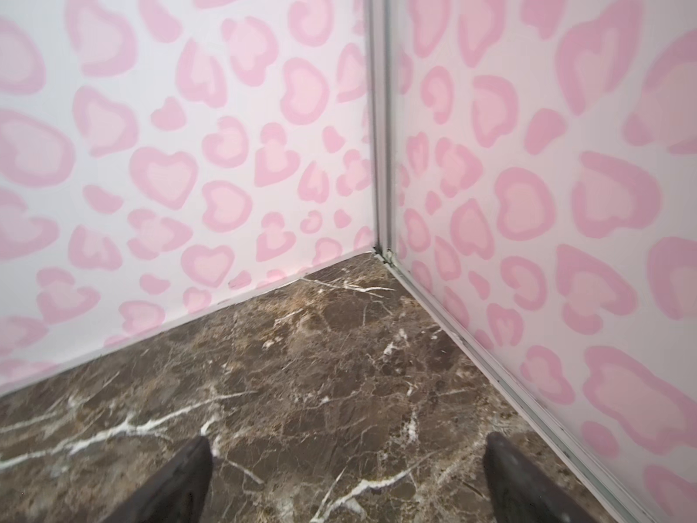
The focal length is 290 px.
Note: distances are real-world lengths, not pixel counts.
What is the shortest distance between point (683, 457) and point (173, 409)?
18.78 inches

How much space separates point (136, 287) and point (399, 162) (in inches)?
16.60

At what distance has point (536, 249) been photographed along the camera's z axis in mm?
295

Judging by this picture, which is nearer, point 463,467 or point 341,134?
point 463,467

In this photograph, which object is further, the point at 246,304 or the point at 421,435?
the point at 246,304

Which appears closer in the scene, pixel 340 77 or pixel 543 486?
pixel 543 486

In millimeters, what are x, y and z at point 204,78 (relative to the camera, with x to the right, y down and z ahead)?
(-165, -197, 335)

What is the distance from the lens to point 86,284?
15.11 inches

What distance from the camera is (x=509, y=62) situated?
0.261 metres

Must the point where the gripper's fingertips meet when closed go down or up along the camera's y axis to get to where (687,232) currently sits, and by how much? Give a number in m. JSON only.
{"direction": "up", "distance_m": 0.068}

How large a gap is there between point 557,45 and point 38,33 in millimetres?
450

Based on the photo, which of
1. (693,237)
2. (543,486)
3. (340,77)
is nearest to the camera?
(543,486)

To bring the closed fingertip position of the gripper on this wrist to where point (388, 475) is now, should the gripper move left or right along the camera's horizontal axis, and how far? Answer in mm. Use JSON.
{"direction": "right", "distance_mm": 38}

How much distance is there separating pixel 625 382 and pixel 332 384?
27.5cm

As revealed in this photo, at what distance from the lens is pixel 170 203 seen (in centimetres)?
38.1

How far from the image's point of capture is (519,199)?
29.4cm

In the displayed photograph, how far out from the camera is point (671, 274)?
20.7 centimetres

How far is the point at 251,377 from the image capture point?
0.353 m

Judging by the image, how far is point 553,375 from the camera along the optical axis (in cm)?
32.2

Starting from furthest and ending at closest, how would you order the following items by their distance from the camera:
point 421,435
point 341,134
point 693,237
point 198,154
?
point 341,134, point 198,154, point 421,435, point 693,237

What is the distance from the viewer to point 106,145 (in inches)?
12.87

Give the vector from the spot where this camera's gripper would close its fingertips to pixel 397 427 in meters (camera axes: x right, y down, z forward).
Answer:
(0.051, 0.106, 0.201)

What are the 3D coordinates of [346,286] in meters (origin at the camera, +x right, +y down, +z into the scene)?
(-0.004, 0.036, 0.455)

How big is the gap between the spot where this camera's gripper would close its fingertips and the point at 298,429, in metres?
0.242

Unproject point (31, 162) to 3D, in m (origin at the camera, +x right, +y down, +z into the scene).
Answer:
(-0.335, -0.098, 0.307)

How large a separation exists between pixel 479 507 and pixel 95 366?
0.474 meters
